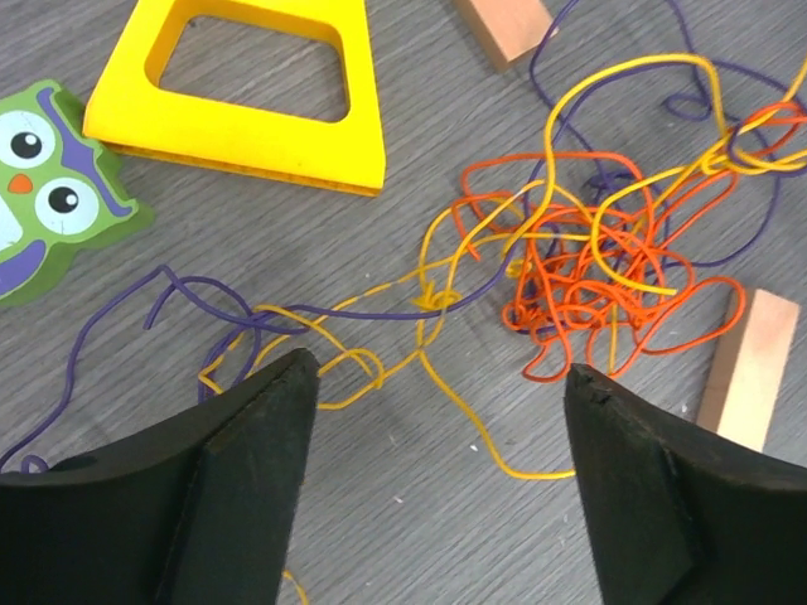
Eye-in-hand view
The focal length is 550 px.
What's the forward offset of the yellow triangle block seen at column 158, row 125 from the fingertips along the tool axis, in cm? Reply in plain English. 7.3 centimetres ahead.
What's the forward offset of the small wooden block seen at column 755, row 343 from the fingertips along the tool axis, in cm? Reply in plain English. 5.1 centimetres ahead.
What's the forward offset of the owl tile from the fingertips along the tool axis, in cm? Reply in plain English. 4.7 centimetres ahead.
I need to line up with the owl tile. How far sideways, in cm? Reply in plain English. Roughly 12.6 centimetres to the left for the owl tile.
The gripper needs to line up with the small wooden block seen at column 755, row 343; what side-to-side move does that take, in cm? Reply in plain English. 13.1 centimetres to the right to line up with the small wooden block seen at column 755, row 343.
